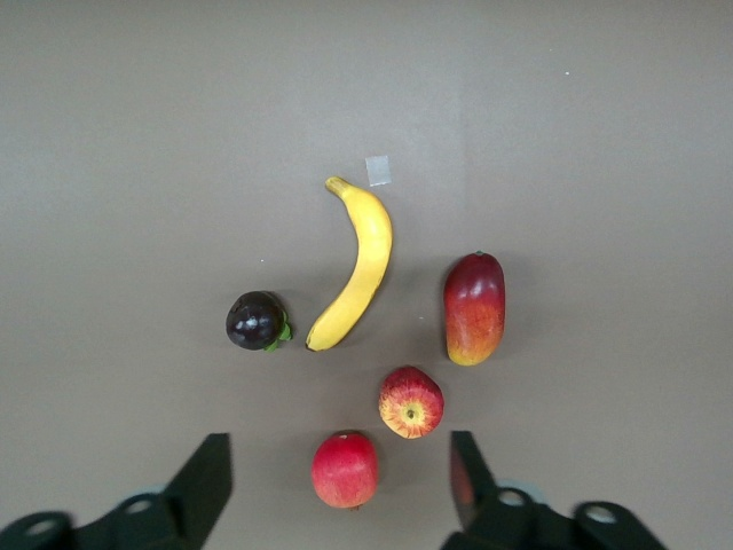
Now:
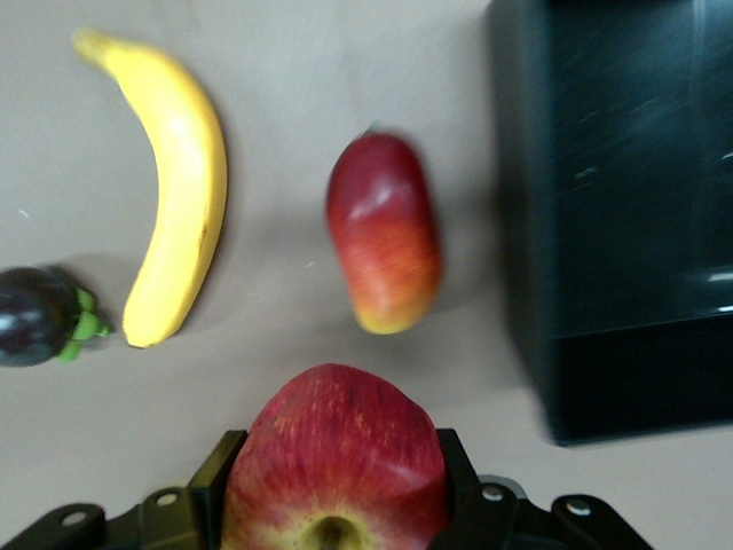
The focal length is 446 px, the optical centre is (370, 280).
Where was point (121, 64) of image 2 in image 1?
[351, 198]
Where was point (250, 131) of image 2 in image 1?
[404, 237]
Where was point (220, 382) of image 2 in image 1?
[347, 381]
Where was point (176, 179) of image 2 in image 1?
[368, 260]
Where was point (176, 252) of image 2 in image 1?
[356, 299]
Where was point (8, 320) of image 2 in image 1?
[253, 321]
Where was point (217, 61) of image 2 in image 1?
[395, 199]
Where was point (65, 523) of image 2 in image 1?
on the gripper
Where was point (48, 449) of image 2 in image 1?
[223, 408]
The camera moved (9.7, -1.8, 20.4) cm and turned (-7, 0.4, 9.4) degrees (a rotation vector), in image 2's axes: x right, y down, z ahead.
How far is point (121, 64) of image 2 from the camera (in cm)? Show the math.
Same point in image 1: (351, 198)
Lens distortion: small
Corrected for the turn = (351, 198) rotated by (7, -0.4, -9.4) degrees = (329, 145)
Shift in x = 329 - 121 = 208 px
Pixels from centre = 329 - 370 = -41 px
Depth = (focal length * move right - pixels from centre * move ahead) / shift = (446 * 9.7 - (-41) * 20.4) / 208 = (4326.2 - (-836.4)) / 208 = 5162.6 / 208 = 24.8 cm
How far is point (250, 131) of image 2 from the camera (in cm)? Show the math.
Same point in image 1: (404, 237)
Lens distortion: small
Corrected for the turn = (404, 237) rotated by (7, -0.4, -9.4) degrees = (389, 176)
Shift in x = 389 - 250 = 139 px
Pixels from centre = 389 - 370 = 19 px
Depth = (focal length * move right - pixels from centre * move ahead) / shift = (446 * 9.7 - 19 * 20.4) / 139 = (4326.2 - 387.6) / 139 = 3938.6 / 139 = 28.3 cm
